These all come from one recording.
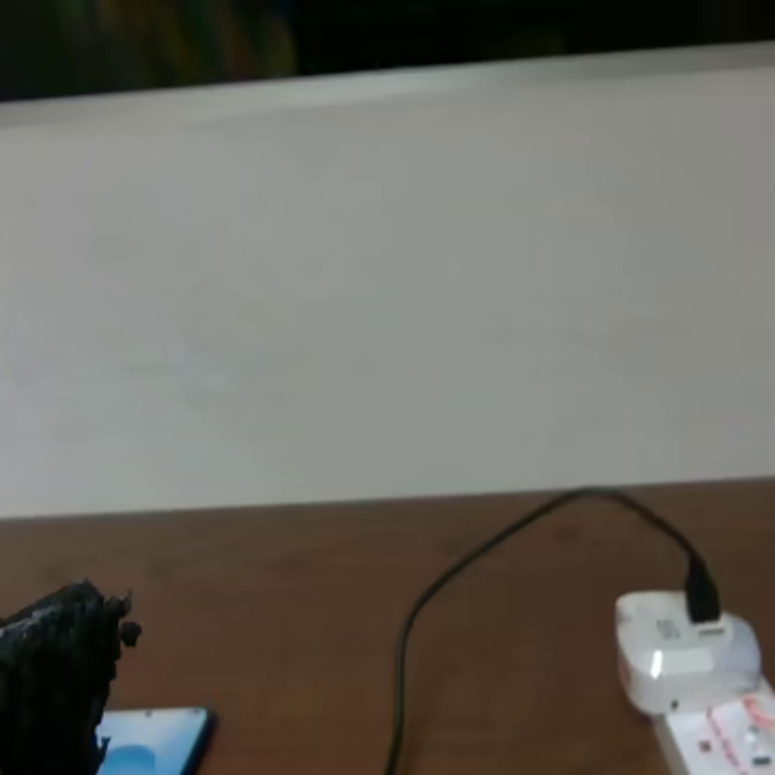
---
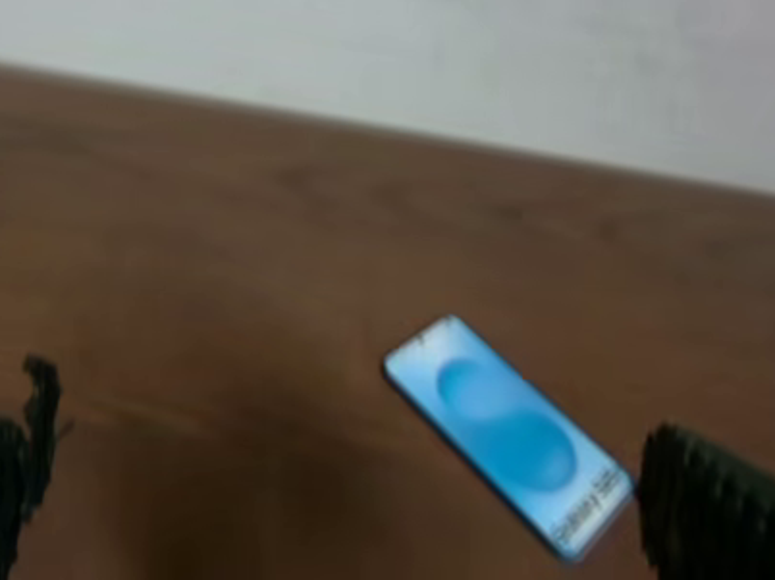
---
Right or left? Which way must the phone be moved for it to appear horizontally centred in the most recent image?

left

